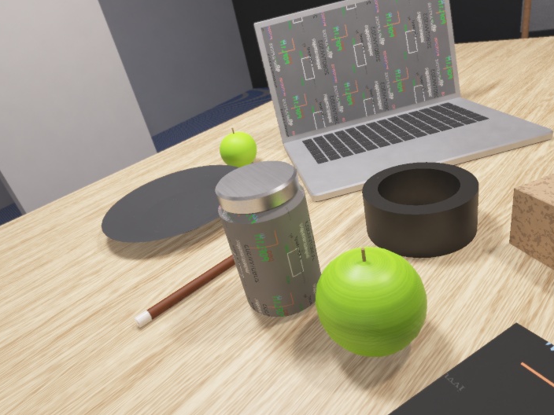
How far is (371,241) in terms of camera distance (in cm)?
40.0

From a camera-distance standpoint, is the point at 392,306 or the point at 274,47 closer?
the point at 392,306

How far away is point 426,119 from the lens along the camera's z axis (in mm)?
626

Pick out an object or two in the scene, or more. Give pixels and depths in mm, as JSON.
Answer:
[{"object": "plate", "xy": [167, 206], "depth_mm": 573}, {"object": "pen", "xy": [184, 291], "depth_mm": 379}, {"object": "jar", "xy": [270, 236], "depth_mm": 287}]

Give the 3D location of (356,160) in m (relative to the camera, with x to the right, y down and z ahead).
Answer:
(0.112, -0.066, 0.551)

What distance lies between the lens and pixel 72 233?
0.570 metres

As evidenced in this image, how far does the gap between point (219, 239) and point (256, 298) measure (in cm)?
15.6

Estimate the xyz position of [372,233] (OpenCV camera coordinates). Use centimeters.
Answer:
(9.6, 2.6, 39.0)

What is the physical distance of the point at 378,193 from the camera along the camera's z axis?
38.5 cm

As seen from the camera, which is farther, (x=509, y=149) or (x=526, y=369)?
(x=509, y=149)

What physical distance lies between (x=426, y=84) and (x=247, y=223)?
535 millimetres

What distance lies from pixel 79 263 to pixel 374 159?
16.25 inches

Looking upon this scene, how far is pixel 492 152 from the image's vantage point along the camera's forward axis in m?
0.501

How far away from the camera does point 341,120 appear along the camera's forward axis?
678 millimetres

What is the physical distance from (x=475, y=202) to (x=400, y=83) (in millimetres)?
384

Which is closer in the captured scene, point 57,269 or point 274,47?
point 57,269

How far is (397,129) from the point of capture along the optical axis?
2.028ft

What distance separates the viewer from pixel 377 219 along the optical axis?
0.371 m
